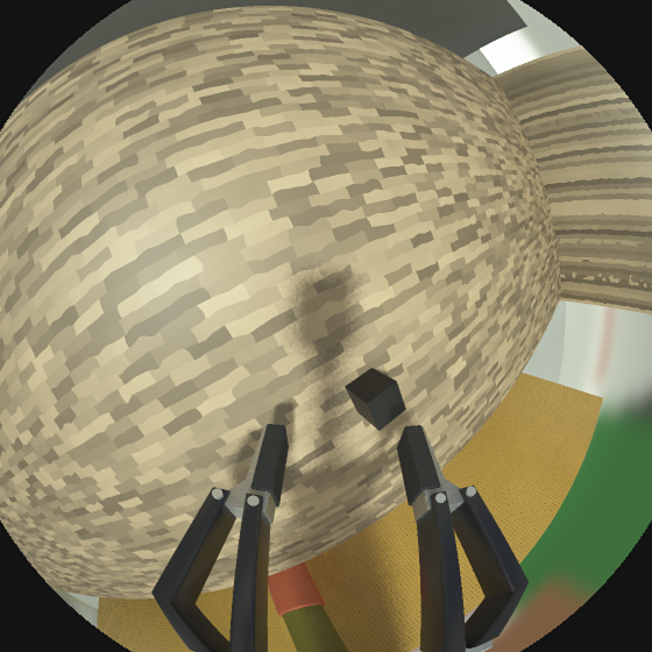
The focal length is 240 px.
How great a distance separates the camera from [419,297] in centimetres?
17.5

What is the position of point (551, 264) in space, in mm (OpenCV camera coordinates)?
(495, -134, 337)

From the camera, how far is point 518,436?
1.491 ft

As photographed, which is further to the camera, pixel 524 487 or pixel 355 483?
pixel 524 487

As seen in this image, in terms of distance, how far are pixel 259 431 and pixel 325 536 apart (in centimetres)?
16.9

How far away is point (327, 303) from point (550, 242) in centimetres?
55.3

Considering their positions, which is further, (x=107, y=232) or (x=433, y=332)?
(x=433, y=332)

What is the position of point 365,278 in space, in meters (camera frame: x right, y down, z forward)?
(0.026, -0.031, 0.153)

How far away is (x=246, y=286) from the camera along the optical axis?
124mm

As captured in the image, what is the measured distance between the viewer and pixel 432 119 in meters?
0.159

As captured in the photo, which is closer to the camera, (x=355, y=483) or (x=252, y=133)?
(x=252, y=133)

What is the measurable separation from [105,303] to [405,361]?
211 mm

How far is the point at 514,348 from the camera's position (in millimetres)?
272

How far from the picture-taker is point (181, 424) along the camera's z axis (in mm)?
118

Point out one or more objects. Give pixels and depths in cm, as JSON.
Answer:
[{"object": "block", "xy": [376, 397], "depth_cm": 13.5}]

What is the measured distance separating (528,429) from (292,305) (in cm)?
74.0

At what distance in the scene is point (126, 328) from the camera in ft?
0.324

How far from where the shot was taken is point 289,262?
0.432 feet
